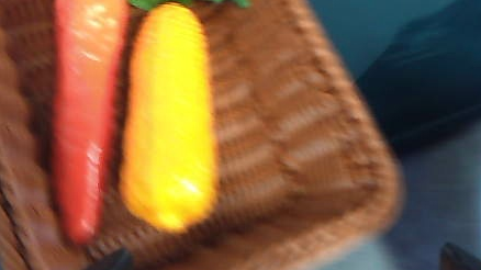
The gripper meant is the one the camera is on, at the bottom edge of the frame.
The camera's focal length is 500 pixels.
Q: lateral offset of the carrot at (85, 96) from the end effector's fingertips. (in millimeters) My estimate is 108 millimeters to the left.
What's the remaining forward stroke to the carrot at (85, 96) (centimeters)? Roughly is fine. Estimated 15 centimeters.
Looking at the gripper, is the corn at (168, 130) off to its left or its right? My answer: left.
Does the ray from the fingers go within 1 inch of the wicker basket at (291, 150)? no
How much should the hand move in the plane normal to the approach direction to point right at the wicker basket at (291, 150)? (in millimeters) Shift 1 millimeter to the right and 48 millimeters down.
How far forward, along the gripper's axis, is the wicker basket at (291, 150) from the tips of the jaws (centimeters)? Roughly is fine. Roughly 19 centimeters.
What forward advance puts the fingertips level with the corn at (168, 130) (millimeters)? The corn at (168, 130) is 138 millimeters ahead.
